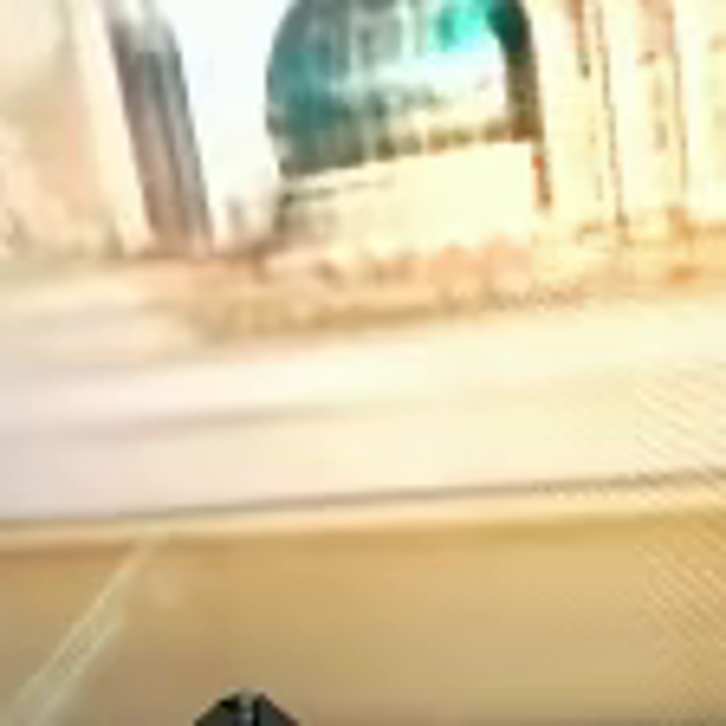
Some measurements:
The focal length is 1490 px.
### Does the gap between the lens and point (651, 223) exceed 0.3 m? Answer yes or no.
Yes

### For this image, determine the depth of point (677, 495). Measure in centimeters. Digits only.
38.1

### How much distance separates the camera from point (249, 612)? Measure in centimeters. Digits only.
41.0

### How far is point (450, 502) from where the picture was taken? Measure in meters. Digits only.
0.391

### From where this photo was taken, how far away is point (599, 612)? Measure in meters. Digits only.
0.393

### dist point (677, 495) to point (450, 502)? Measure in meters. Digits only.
0.057

